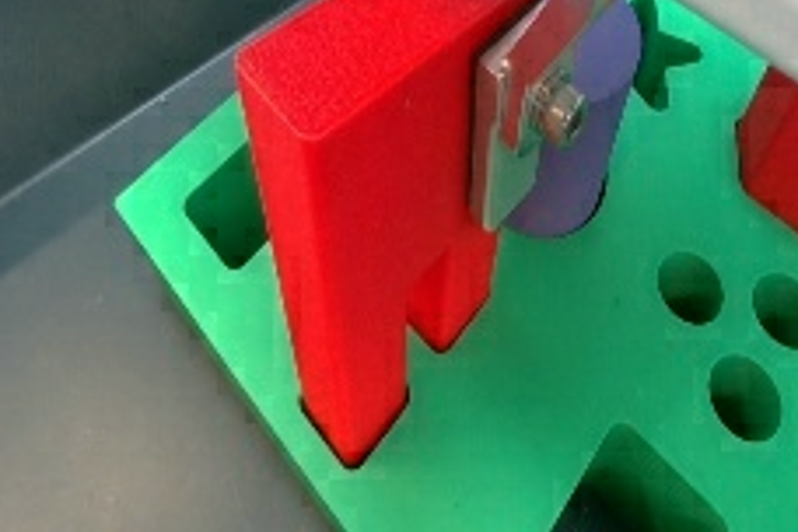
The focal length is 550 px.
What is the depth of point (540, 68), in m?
0.113
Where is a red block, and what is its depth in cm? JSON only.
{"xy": [358, 106], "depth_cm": 9.7}
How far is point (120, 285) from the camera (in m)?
0.243
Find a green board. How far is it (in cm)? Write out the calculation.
Pixel: (684, 358)
Edge pixels: (331, 511), (756, 209)
Size in the image = sqrt((756 - 331)**2 + (511 - 209)**2) = 521 px
Actual size ~ 16.7 cm
Distance = focal length * actual size / size in the image = 550 * 16.7 / 521 = 17.6 cm
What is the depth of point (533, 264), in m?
0.188
